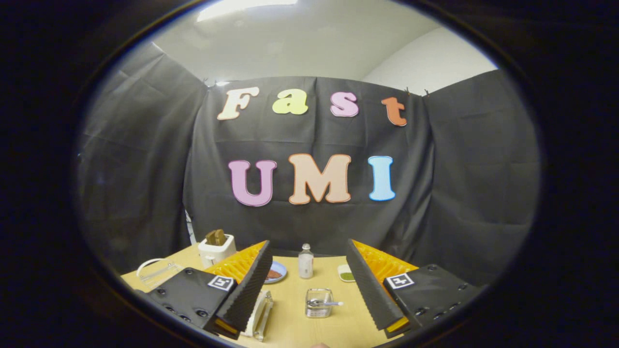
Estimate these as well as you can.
viewer distance to the spot at (319, 81): 93.1 cm
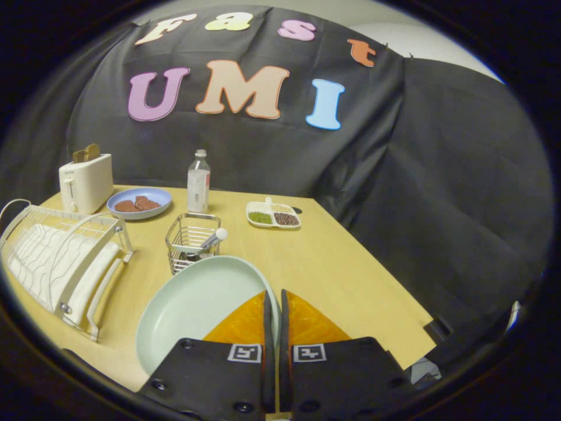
viewer distance to the spot at (357, 290): 35.2 cm
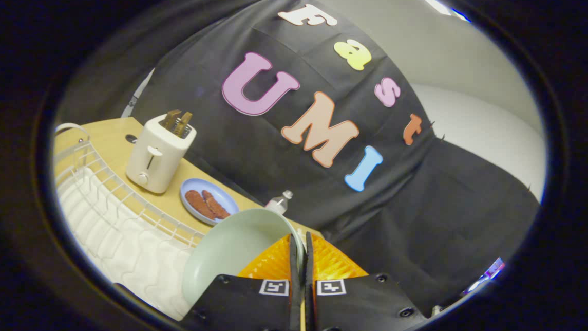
viewer distance to the spot at (255, 272): 7.9 cm
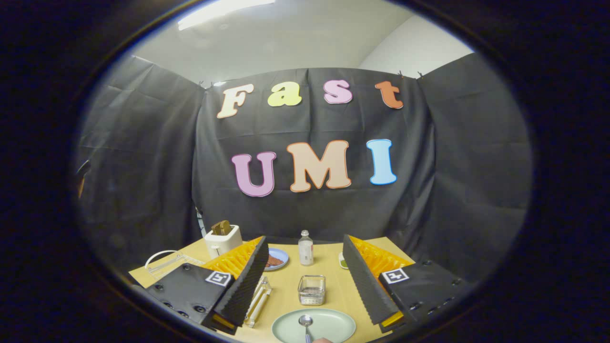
viewer distance to the spot at (298, 179): 87.6 cm
